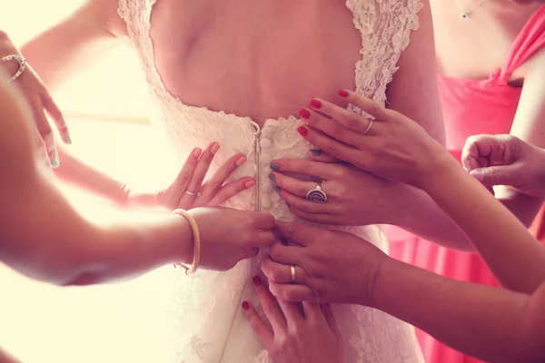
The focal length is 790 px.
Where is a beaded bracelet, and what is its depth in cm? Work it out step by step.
Pixel: (195, 242)
Edges: (186, 210), (194, 272)
Span in the image = sqrt((194 - 186)**2 + (272 - 210)**2) = 63 px
Physical span ~ 6.6 cm
Distance from the camera = focal length * physical span / span in the image = 790 * 6.6 / 63 = 82.8 cm
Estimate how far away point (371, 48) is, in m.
0.886
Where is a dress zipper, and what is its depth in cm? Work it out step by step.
Pixel: (257, 165)
Edges: (255, 122), (258, 210)
Span in the image = sqrt((258 - 255)**2 + (210 - 122)**2) = 88 px
Physical span ~ 10.1 cm
Distance from the camera = focal length * physical span / span in the image = 790 * 10.1 / 88 = 90.7 cm
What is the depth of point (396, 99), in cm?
95.2
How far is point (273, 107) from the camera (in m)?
0.899
